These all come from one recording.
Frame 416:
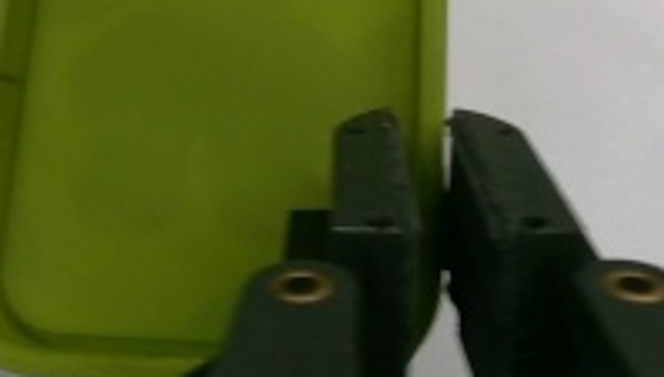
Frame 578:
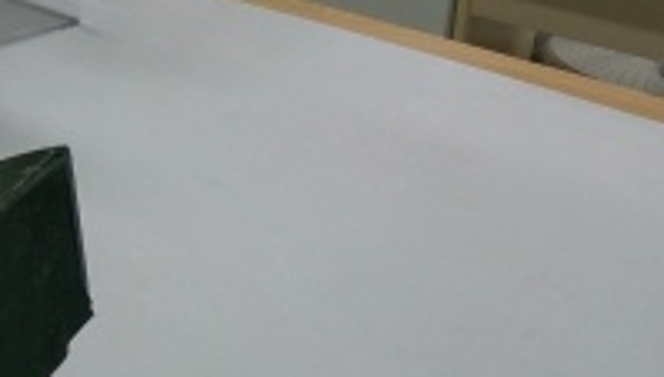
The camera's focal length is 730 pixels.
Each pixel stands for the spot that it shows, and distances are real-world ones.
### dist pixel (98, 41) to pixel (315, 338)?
The real-world distance between pixel (98, 41) and pixel (315, 338) is approximately 30.4 centimetres.

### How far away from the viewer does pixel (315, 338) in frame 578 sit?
Pixel (315, 338) in frame 578 lies at roughly 24.5 centimetres from the camera.

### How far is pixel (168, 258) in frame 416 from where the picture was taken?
Seen from the camera, pixel (168, 258) in frame 416 lies at a depth of 10.6 centimetres.

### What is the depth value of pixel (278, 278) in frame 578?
The estimated depth of pixel (278, 278) in frame 578 from the camera is 27.0 centimetres.

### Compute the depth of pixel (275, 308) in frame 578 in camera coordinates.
The depth of pixel (275, 308) in frame 578 is 25.6 centimetres.

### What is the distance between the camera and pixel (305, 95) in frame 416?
Pixel (305, 95) in frame 416 has a depth from the camera of 10.4 centimetres.

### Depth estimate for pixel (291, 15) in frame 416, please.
By my estimate, pixel (291, 15) in frame 416 is 10.7 centimetres from the camera.

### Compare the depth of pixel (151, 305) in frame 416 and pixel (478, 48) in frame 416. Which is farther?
When pixel (151, 305) in frame 416 and pixel (478, 48) in frame 416 are compared by camera distance, the farther is pixel (478, 48) in frame 416.

